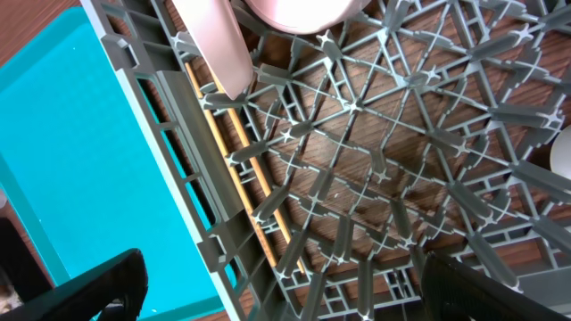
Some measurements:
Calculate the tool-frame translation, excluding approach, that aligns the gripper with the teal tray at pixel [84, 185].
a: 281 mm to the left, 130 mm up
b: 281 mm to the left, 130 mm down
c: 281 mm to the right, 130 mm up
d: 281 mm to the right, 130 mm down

b

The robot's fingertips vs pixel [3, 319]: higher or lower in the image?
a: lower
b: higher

b

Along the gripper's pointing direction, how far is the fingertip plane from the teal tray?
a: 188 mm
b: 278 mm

b

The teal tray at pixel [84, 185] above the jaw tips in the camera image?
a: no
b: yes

b

